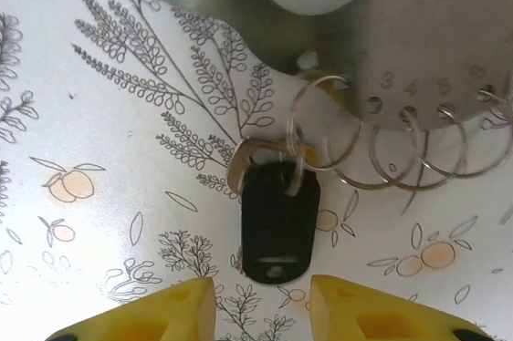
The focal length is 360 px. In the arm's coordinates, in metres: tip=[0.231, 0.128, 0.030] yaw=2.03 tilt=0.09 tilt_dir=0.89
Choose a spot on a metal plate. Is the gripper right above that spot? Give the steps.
Metal plate: at (437, 29)
Where the gripper would land: (260, 247)
Gap right in the picture ≈ 0.042 m
Gap up in the picture ≈ 0.062 m
Picture right, in the arm's axes = (cos(yaw), sin(yaw)) = (cos(2.03), sin(2.03)) = (-0.443, 0.896)
Picture up, in the arm's axes = (-sin(yaw), cos(yaw)) = (-0.896, -0.443)
Move = gap right × picture right + gap up × picture up = 0.042 × (-0.443, 0.896) + 0.062 × (-0.896, -0.443) = (-0.074, 0.010) m
New position = tip + move = (0.231, 0.128) + (-0.074, 0.010) = (0.157, 0.138) m
Length of the move = √((-0.074)² + 0.010²) = 0.075 m
Lined up (within 0.02 m)? 0.075 ≥ 0.02, so no
